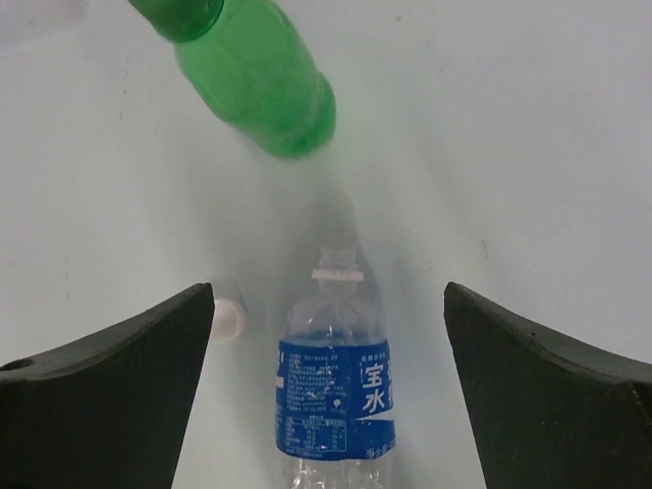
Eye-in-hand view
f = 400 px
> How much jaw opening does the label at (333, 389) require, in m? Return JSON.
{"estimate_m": 0.067}
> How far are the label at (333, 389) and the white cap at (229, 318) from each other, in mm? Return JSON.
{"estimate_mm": 108}
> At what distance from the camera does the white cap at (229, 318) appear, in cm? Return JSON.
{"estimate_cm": 29.2}
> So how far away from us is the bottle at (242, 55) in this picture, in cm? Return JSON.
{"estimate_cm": 16.5}
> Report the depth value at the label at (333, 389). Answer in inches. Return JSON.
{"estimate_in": 8.6}
